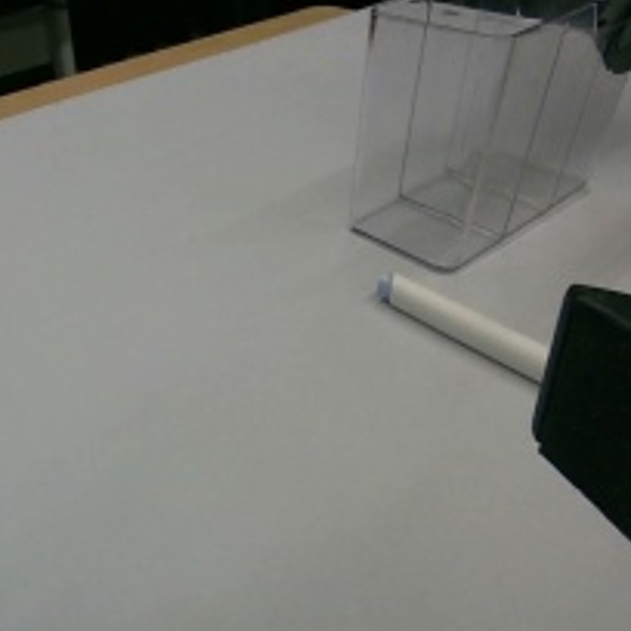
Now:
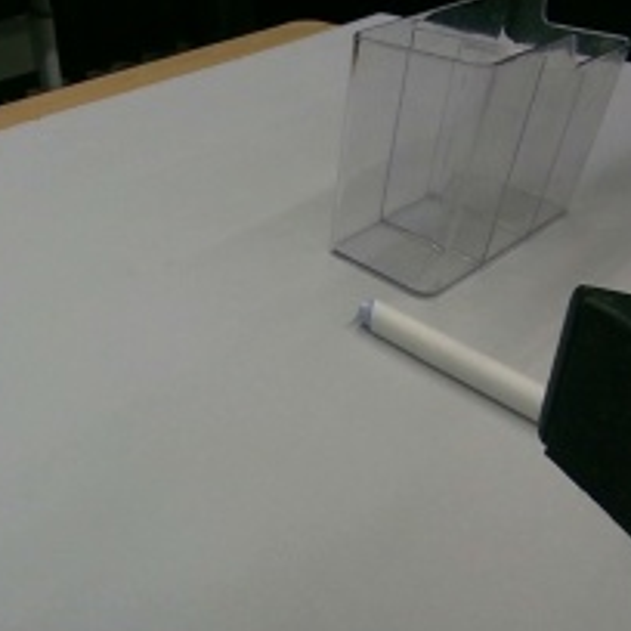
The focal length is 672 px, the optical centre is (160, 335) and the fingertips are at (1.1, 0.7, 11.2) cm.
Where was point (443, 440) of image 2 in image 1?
[466, 411]
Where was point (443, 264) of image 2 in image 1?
[464, 239]
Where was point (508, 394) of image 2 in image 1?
[531, 366]
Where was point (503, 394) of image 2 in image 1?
[526, 366]
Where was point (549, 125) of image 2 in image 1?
[569, 97]
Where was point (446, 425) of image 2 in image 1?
[469, 396]
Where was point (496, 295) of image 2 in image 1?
[518, 269]
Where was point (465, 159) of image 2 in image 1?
[484, 134]
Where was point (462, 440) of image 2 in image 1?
[484, 411]
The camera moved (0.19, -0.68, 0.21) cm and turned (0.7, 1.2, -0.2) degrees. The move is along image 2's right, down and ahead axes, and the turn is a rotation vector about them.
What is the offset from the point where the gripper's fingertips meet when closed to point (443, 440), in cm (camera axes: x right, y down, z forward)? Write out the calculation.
Same point in image 1: (466, 411)
Lens distortion: small, but the parallax is too slight for a reliable depth
Depth by eye: about 23.1 cm
Right of the camera = (x - centre x) * depth / focal length = (443 - 160) * 23.1 / 672 = 9.7 cm
Down from the camera = (y - centre y) * depth / focal length = (440 - 335) * 23.1 / 672 = 3.6 cm
Offset = (right, down, depth) - fingertips = (9.7, 3.6, 23.1) - (1.1, 0.7, 11.2) = (8.6, 2.9, 11.9) cm
Between the fingers? no
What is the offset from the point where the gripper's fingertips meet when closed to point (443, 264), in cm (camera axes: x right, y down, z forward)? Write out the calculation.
Same point in image 1: (464, 239)
Lens distortion: small
Without the rotation = (464, 239) rotated by (-0.7, -1.2, 0.2) degrees = (447, 249)
Disparity in y = 249 - 264 = -15 px
Pixels from centre = 249 - 335 = -86 px
Depth = (focal length * move down - pixels from centre * move ahead) / disparity = (672 * (-0.68) - (-86) * 0.21) / (-15) = (-456.96 - (-18.06)) / (-15) = -438.9 / (-15) = 29.3 cm
Right of the camera = (x - centre x) * depth / focal length = (443 - 160) * 29.3 / 672 = 12.3 cm
Down from the camera = (y - centre y) * depth / focal length = (264 - 335) * 29.3 / 672 = -3.1 cm
Offset = (right, down, depth) - fingertips = (12.3, -3.1, 29.3) - (1.1, 0.7, 11.2) = (11.2, -3.8, 18.1) cm
Between the fingers? no
